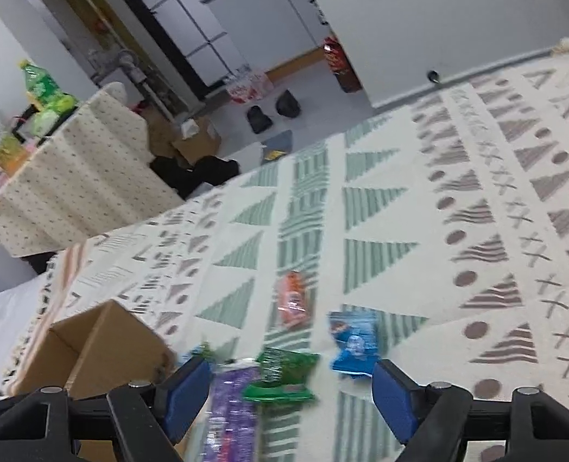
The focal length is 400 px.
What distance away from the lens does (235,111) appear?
255.7cm

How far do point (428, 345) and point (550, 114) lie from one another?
0.279m

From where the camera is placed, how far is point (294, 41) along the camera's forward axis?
245.8 cm

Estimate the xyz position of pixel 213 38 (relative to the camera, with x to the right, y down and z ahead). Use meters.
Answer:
(-0.567, -1.563, 2.968)

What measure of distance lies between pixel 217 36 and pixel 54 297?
2.772 meters

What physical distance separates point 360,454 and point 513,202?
23.6cm

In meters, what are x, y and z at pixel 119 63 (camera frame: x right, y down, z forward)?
(-1.276, -1.329, 2.786)

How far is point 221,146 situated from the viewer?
2254 mm

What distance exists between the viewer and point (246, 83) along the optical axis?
2.460 m

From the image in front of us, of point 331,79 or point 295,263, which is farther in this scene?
point 331,79

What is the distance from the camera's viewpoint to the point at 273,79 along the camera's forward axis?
2.610 meters

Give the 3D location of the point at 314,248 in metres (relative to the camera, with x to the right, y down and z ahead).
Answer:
(0.031, 0.018, 0.413)

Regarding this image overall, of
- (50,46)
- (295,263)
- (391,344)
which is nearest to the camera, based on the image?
(391,344)

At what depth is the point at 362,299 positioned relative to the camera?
1.072 ft

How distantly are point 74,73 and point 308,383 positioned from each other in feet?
6.247

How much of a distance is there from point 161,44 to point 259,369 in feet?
10.999

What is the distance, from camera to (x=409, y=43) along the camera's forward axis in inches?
50.90

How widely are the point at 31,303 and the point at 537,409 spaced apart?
102.6cm

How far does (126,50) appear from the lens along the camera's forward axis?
2853 millimetres

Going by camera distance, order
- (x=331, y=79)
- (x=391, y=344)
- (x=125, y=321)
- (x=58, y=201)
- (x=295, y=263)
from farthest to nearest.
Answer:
(x=331, y=79)
(x=58, y=201)
(x=295, y=263)
(x=125, y=321)
(x=391, y=344)

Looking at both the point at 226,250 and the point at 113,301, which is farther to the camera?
the point at 226,250

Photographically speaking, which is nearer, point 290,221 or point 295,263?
point 295,263

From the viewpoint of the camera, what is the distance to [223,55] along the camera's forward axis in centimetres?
307.4
